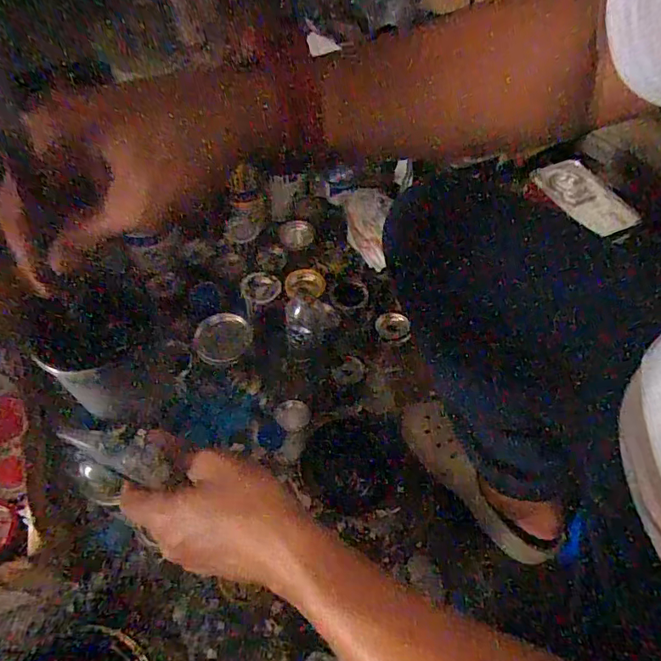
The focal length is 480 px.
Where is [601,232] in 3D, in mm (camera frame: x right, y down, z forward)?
(420, -152, 737)

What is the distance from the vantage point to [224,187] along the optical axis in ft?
2.82

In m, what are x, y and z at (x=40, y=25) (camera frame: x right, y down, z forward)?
(-0.352, -0.371, 0.578)

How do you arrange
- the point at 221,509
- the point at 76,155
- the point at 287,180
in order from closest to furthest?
1. the point at 221,509
2. the point at 76,155
3. the point at 287,180

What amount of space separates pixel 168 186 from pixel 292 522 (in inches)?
27.23

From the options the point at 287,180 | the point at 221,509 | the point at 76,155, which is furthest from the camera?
the point at 287,180

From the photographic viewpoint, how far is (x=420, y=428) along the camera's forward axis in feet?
2.49

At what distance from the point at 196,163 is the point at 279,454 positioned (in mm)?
504

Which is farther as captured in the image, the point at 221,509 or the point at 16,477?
the point at 16,477

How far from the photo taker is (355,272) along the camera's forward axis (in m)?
0.89

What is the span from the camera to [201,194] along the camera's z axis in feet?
2.84

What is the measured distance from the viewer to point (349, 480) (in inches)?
29.39

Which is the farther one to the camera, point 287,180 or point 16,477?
point 287,180

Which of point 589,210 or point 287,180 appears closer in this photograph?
point 589,210

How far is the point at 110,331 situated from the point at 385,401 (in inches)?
17.95

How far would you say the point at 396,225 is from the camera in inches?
31.33

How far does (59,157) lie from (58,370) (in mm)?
322

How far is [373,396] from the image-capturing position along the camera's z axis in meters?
0.79

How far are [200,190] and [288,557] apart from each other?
2.388 feet

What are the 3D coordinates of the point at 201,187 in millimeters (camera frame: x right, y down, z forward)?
(-231, -256, 854)

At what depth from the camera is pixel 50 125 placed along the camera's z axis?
27.21 inches

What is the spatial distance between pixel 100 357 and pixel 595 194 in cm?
82.2

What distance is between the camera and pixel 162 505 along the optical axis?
0.32 meters
